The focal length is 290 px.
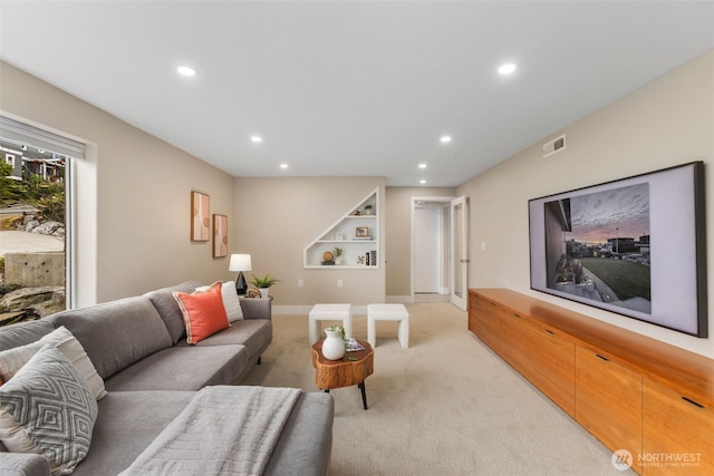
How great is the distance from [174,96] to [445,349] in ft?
11.8

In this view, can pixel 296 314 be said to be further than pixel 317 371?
Yes

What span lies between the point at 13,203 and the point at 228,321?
1.71m

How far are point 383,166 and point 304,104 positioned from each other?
2148 millimetres

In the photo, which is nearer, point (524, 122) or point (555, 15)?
point (555, 15)

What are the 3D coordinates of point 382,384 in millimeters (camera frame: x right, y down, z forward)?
(226, 1313, 2580)

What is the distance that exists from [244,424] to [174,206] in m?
2.89

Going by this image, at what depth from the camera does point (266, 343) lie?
114 inches

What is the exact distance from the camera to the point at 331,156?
12.4 ft

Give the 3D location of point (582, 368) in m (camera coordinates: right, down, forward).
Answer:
(1.51, 0.87, 1.92)

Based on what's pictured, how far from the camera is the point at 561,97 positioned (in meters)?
2.16

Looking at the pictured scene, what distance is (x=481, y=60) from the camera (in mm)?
1726

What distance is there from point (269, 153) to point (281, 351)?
2.40 meters

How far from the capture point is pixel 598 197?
7.56 feet

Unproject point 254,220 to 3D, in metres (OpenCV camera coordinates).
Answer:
(-1.78, -0.31, 5.00)

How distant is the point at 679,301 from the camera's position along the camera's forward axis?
5.58 ft

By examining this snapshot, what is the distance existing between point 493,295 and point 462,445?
6.33 feet

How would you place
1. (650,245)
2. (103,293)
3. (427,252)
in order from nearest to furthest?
(650,245), (103,293), (427,252)

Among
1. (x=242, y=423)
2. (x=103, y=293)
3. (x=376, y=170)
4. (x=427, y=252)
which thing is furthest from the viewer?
(x=427, y=252)

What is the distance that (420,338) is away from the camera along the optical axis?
3744mm

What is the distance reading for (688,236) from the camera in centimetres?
164

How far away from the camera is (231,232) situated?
4926 millimetres

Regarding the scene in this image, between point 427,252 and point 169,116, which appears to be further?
point 427,252
